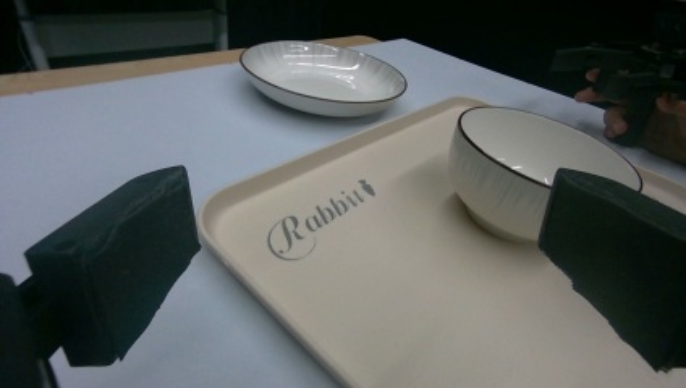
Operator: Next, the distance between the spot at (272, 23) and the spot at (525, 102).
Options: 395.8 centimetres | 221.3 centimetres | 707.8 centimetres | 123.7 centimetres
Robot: 221.3 centimetres
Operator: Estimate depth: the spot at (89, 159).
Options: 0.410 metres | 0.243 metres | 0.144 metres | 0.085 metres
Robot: 0.243 metres
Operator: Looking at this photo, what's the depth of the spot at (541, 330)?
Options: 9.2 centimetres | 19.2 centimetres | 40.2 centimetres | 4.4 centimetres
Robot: 19.2 centimetres
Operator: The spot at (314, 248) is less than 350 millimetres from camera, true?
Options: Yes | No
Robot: Yes
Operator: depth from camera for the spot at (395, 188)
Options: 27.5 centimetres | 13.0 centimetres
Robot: 27.5 centimetres
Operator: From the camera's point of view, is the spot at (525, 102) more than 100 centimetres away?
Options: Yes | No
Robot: No
